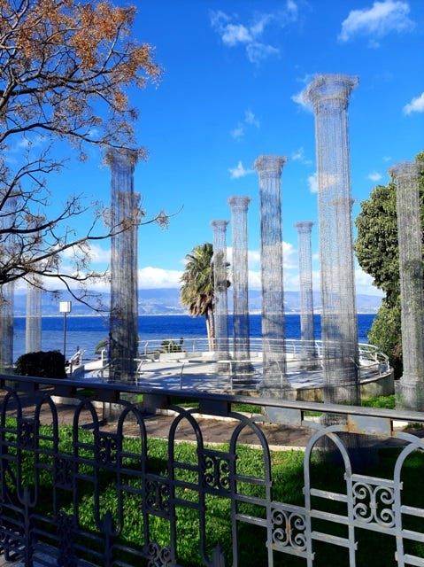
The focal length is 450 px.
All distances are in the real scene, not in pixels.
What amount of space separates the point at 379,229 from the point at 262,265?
9369mm

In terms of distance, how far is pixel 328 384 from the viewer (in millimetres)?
6090

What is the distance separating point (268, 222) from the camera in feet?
31.5

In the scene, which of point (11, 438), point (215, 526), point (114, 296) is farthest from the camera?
point (114, 296)

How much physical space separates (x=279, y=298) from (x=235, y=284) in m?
3.37

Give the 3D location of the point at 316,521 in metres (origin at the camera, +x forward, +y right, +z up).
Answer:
(4.01, 0.93, -2.12)

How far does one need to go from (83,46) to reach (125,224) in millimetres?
2707

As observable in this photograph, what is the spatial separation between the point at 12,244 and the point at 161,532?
6.00 meters

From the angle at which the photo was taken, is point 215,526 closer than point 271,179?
Yes

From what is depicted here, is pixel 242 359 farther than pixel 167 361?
No

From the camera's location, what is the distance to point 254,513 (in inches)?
161

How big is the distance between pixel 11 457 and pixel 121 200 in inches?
251

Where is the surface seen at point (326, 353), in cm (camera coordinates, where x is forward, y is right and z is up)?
(625, 159, -98)

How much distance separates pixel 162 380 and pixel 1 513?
9.95 meters

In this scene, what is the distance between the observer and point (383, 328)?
1647 cm

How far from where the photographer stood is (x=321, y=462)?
5703mm

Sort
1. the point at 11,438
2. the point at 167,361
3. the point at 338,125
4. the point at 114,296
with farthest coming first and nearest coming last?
the point at 167,361 → the point at 114,296 → the point at 338,125 → the point at 11,438

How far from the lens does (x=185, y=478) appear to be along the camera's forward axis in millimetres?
4941

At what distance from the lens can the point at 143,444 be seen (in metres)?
2.00

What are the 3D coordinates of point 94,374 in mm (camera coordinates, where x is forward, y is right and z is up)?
(14703, -3851, -2968)

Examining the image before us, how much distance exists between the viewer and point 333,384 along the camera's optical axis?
6.06m

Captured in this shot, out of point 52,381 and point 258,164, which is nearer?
point 52,381

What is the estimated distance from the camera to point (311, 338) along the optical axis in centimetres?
1529
